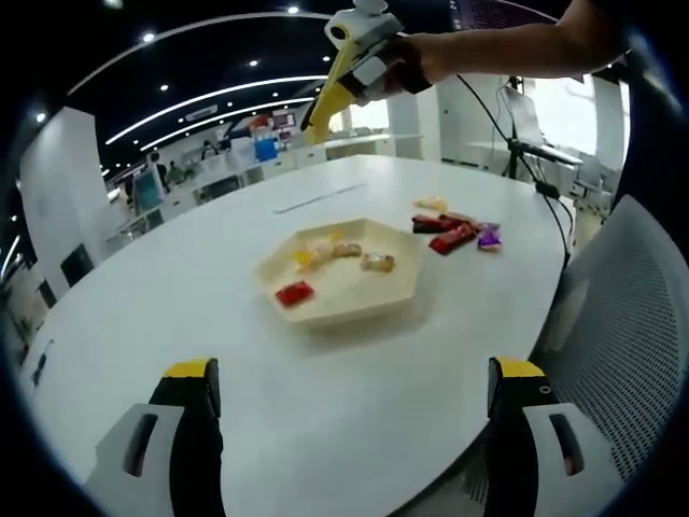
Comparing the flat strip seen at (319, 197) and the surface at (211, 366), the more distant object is the flat strip seen at (319, 197).
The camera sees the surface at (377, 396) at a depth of 6.3 inches.
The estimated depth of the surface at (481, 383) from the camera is 5.9 inches.
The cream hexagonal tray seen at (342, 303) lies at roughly 9.9 inches from the camera.
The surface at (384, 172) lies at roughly 31.6 inches from the camera.
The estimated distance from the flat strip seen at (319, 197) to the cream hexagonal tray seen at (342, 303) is 17.5 inches.
